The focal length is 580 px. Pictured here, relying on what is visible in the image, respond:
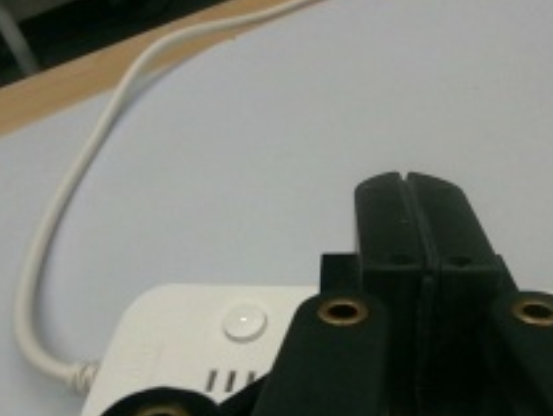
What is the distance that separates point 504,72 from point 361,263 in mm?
292

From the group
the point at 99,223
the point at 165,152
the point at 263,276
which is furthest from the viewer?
the point at 165,152

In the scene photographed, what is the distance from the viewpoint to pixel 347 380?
6.3 cm

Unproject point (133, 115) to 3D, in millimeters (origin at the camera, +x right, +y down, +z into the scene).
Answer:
(-85, -56, 372)

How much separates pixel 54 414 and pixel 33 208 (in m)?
0.13

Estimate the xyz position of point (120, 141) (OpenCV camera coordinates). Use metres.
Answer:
(-0.088, -0.038, 0.354)

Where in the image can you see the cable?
[56, 218]

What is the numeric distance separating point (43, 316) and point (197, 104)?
0.16 metres

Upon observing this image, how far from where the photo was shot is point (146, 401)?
2.58 inches

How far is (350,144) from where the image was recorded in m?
0.31

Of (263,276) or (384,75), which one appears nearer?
(263,276)

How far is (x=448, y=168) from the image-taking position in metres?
0.28

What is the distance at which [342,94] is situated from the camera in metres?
0.35

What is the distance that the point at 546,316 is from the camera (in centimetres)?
7.3

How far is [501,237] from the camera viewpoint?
245mm

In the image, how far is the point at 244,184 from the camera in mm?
305

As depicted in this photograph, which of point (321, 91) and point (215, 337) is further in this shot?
point (321, 91)

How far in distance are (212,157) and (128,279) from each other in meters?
0.09
